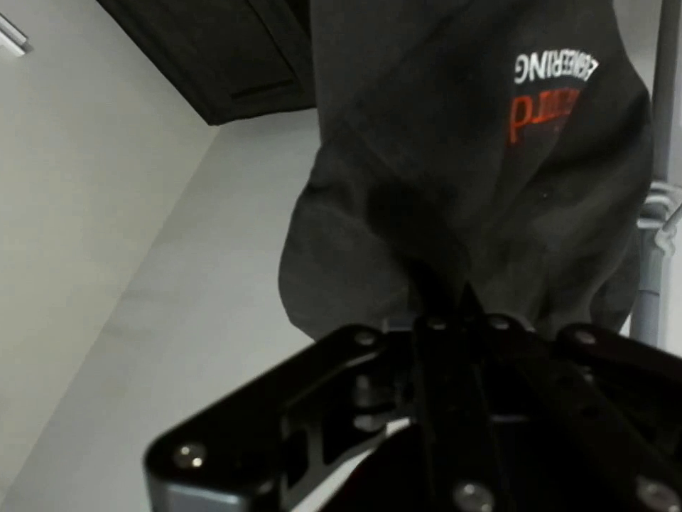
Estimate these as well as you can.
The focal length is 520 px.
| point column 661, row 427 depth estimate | 4.1 inches |
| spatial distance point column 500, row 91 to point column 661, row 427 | 4.3 inches |
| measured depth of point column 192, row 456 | 3.3 inches |
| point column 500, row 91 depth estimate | 6.6 inches |
